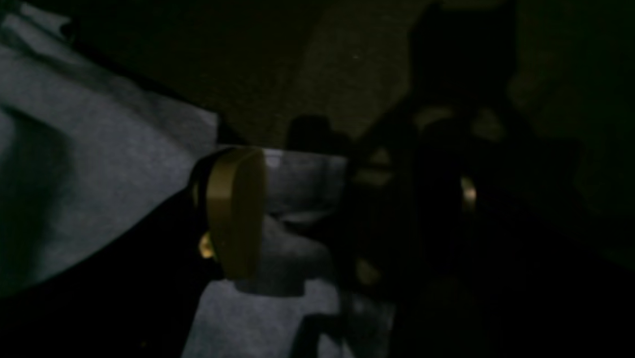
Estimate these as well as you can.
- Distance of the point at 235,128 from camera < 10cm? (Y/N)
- N.
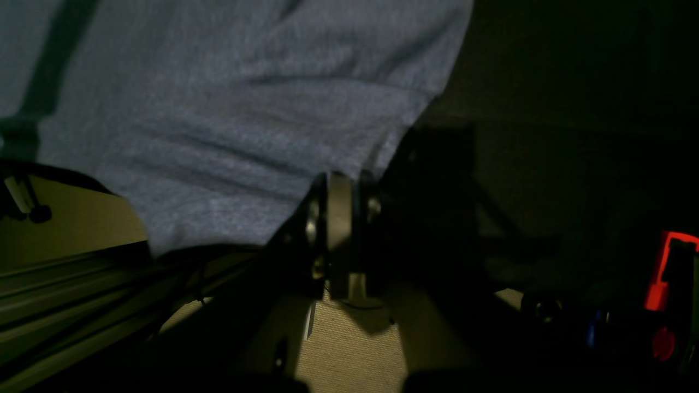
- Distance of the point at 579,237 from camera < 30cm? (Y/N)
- Y.
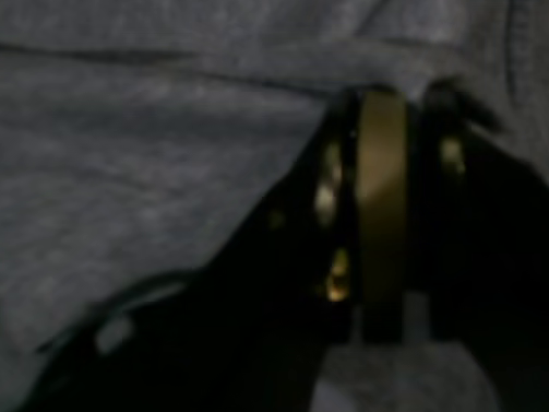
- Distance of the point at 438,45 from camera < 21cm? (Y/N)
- Y.
